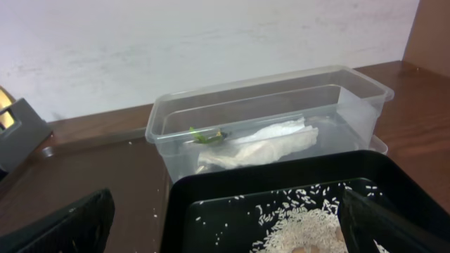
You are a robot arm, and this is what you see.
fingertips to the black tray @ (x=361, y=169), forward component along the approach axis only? 0.176 m ahead.
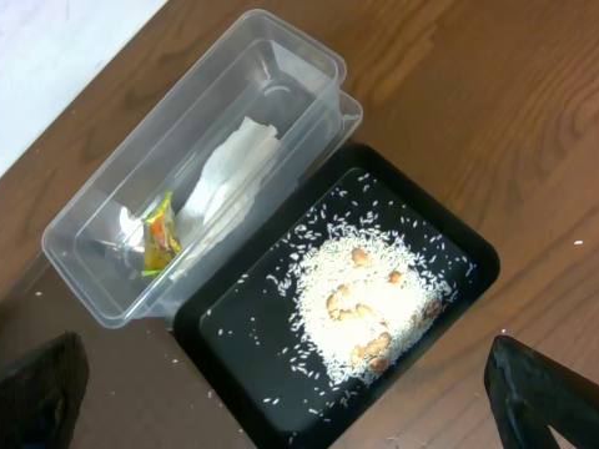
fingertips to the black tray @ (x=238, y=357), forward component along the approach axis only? 0.247 m ahead.
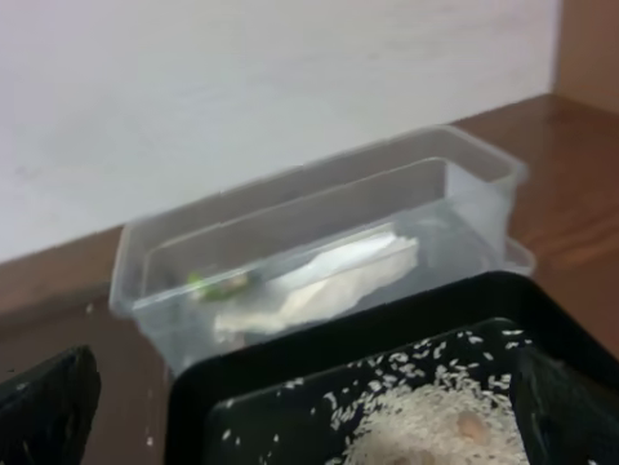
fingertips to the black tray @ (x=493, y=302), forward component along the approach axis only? 0.199 m ahead.
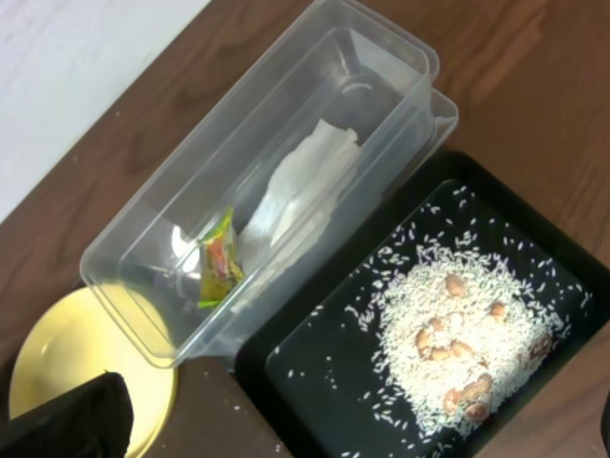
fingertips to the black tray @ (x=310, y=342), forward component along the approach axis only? 0.282 m ahead.
